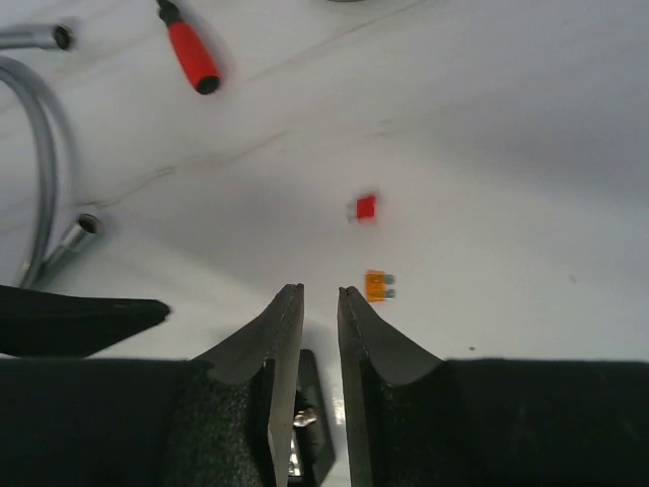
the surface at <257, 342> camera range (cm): 9.0
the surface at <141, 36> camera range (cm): 32.8
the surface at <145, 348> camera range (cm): 34.0
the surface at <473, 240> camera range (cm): 24.1
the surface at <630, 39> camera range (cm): 20.8
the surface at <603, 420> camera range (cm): 3.0
